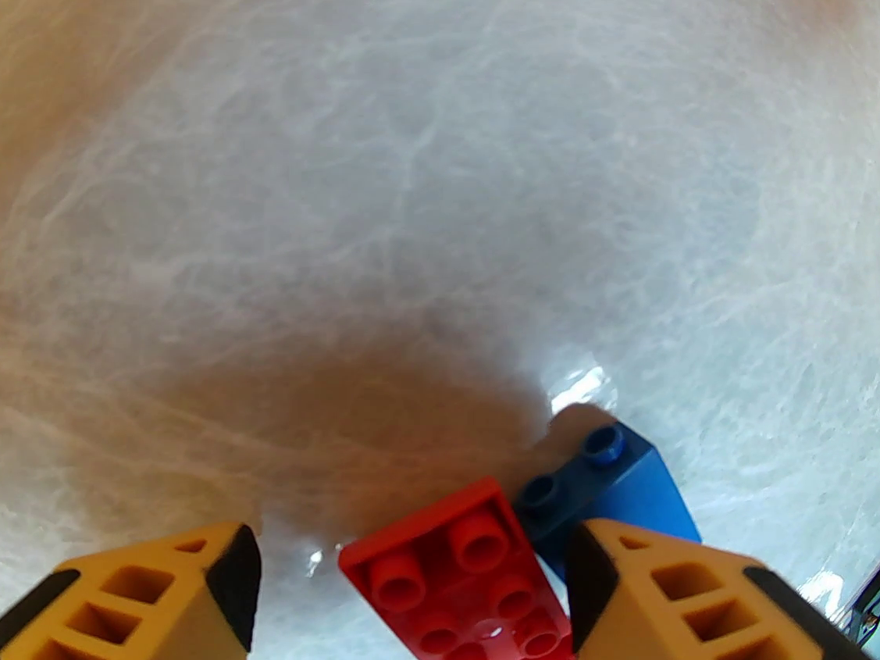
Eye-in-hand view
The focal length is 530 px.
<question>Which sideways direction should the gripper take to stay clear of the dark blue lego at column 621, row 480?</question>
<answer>left</answer>
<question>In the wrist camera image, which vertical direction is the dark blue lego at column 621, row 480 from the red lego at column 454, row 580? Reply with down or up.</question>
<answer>up</answer>
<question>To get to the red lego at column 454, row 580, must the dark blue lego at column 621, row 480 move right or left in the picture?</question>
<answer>left</answer>
